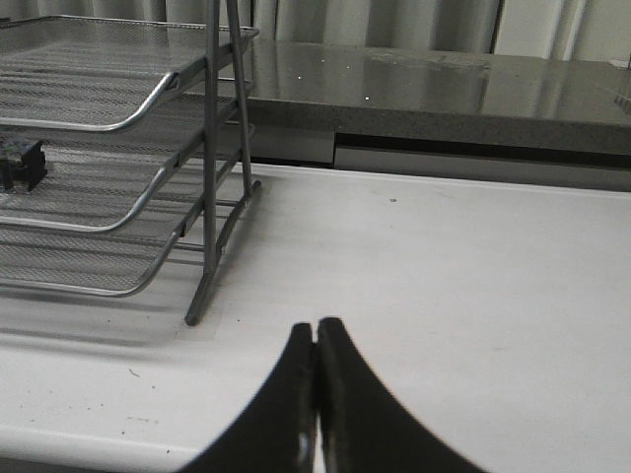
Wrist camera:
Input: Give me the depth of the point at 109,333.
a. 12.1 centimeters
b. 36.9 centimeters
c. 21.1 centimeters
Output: b.
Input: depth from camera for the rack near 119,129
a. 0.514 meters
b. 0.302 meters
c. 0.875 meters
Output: b.
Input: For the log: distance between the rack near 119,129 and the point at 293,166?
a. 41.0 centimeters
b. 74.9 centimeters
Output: a.
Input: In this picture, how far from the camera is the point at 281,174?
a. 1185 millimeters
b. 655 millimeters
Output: b.
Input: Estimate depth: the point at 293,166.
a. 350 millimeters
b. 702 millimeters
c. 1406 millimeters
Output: b.
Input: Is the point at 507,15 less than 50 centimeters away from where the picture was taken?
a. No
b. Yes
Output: a.
